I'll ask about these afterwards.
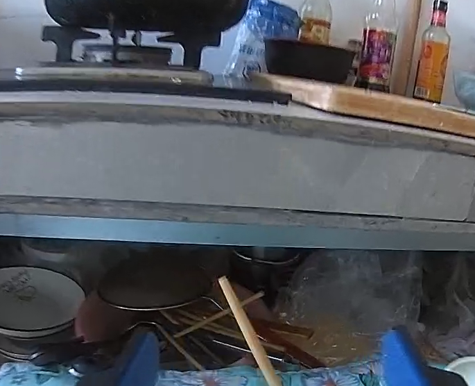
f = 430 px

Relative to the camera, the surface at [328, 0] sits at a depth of 745 millimeters.
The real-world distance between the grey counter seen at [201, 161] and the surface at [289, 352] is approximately 327 millimeters.
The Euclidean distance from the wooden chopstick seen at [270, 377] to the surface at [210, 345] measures 333 millimeters.
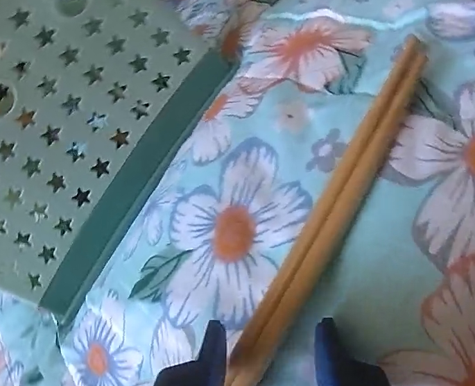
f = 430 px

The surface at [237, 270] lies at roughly 146 millimeters from the camera.
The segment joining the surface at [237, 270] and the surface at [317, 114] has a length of 68 millimeters.
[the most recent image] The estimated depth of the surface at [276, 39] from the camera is 215 millimeters.
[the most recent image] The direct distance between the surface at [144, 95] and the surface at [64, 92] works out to 43 millimeters.
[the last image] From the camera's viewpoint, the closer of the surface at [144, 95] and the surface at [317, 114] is the surface at [317, 114].
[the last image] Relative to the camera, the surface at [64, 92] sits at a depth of 195 millimeters.
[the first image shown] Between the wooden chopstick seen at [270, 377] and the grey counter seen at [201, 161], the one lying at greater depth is the grey counter.
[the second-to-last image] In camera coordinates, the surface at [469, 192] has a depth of 317 millimeters.
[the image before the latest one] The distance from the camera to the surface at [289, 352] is 505 millimeters.
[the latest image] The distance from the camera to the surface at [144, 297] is 168 millimeters.
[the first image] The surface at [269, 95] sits 338 millimeters from the camera.
